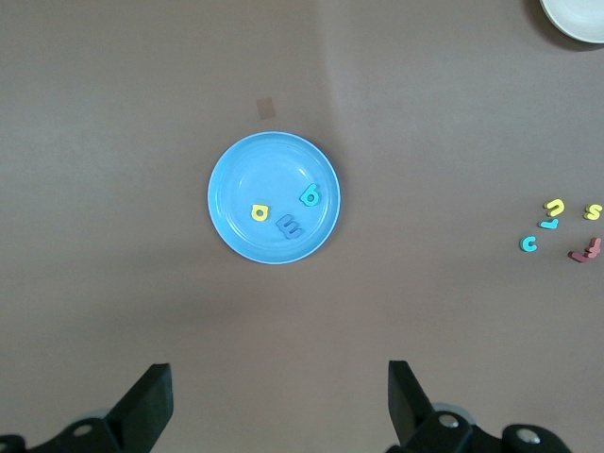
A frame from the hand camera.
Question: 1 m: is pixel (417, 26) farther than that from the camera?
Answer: no

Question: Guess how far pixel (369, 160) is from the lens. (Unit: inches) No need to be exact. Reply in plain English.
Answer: In camera coordinates, pixel (369, 160) has a depth of 22 in.

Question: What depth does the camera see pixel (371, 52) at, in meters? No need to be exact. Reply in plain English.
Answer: Relative to the camera, pixel (371, 52) sits at a depth of 0.53 m.

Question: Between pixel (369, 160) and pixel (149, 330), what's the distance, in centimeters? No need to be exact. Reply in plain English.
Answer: Taking depth into account, pixel (369, 160) and pixel (149, 330) are 45 cm apart.

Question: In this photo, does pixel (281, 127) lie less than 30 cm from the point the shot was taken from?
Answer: no

